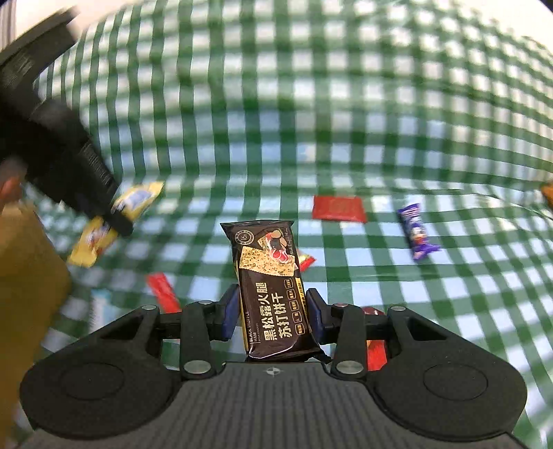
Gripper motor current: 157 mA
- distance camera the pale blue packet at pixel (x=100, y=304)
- The estimated depth of the pale blue packet at pixel (x=100, y=304) from the camera is 25.7 cm.
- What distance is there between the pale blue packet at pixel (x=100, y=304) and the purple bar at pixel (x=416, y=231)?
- The pale blue packet at pixel (x=100, y=304) and the purple bar at pixel (x=416, y=231) are 42.6 cm apart.
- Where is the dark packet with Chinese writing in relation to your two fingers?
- Between them
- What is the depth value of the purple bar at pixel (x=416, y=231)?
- From the viewpoint of this photo, the purple bar at pixel (x=416, y=231) is 32.1 cm away.
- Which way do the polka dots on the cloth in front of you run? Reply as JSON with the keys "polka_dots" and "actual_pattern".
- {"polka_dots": false, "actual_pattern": "green and white checks"}
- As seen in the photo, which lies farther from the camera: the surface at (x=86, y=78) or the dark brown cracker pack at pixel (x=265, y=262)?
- Looking at the surface at (x=86, y=78) and the dark brown cracker pack at pixel (x=265, y=262), the one further back is the surface at (x=86, y=78).
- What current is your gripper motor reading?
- My gripper motor current reads 157 mA.
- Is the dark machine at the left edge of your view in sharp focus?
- No, it looks blurry.
